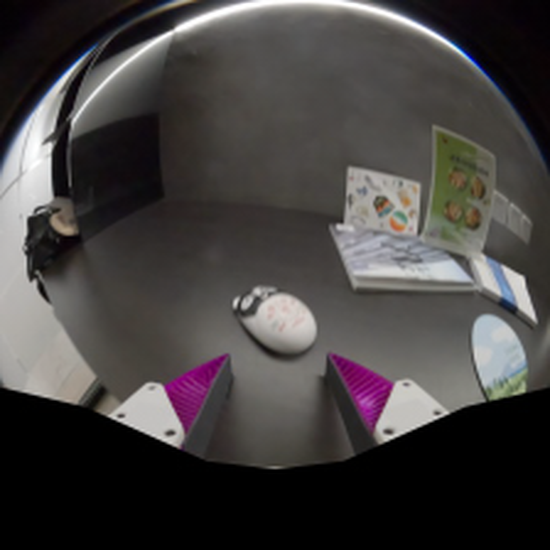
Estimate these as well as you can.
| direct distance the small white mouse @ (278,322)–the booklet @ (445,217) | 49.3cm |
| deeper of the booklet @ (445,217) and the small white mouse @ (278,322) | the booklet |
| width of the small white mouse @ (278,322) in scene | 5.7cm |
